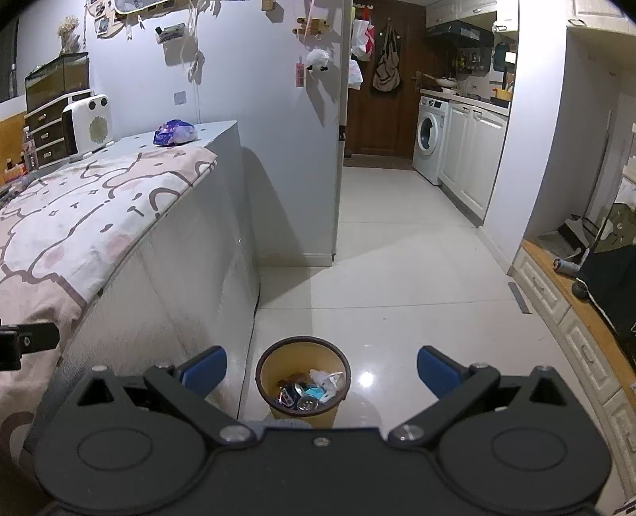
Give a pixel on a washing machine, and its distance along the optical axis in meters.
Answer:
(429, 138), 2.486 meters

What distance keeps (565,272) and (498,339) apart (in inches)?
20.06

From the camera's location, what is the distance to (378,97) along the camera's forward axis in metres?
2.755

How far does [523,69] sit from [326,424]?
6.530 ft

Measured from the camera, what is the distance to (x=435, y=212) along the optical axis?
2135 millimetres

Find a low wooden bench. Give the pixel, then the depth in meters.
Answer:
[557,277], 1.130 meters

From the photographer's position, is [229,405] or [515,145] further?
[515,145]

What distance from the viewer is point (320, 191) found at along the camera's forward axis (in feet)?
4.257

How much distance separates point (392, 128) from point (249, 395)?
120.82 inches

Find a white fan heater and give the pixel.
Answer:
(88, 124)

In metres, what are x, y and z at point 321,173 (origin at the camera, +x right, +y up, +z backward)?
(-0.013, 0.447, -1.243)

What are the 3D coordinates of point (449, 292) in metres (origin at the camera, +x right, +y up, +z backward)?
(0.632, -0.084, -1.405)

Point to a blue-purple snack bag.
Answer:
(176, 132)

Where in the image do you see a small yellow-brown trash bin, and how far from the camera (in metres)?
[304,349], 0.848 metres

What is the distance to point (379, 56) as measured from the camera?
8.072 feet

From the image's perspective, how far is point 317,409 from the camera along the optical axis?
670 mm

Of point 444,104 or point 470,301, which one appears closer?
point 470,301

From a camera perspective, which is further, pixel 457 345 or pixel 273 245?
pixel 273 245

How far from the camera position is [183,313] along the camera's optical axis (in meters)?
0.523

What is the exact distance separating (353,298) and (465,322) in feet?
1.766

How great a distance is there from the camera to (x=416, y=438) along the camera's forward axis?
5.4 cm

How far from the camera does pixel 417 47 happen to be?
7.812 feet
